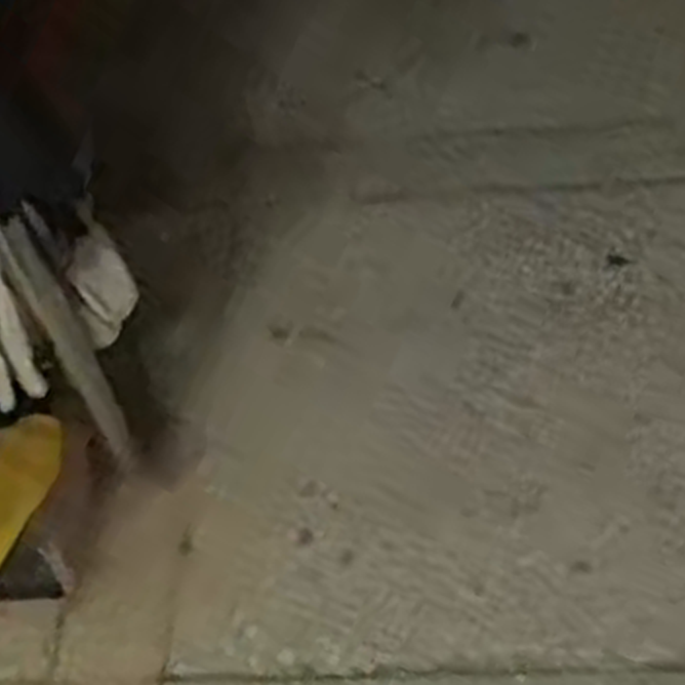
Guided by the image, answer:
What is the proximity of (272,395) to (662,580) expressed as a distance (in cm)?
57.0

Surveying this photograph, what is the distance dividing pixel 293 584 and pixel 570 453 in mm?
408

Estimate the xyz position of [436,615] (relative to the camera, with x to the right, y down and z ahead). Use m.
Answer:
(0.119, 0.350, 1.550)

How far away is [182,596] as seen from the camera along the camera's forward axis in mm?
1592

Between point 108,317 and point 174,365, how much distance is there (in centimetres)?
10.7

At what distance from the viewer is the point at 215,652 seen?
154.9 cm

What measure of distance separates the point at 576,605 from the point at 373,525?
0.283 metres

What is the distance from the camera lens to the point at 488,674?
4.952 ft

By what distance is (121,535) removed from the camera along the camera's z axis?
1.626m

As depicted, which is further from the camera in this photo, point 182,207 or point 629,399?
point 629,399

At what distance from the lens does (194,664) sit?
1.541 m

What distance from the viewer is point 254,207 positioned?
63.44 inches

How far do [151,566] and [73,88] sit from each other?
0.609 meters

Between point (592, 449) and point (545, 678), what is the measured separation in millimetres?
335

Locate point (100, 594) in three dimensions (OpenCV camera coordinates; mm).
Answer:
(-317, 330, 1619)

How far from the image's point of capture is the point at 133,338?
1.601 meters

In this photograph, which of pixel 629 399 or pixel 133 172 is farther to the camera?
pixel 629 399

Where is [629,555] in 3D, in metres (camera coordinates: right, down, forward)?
(0.371, 0.275, 1.555)

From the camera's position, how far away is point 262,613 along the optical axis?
155.8cm

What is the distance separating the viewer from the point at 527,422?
1656 millimetres
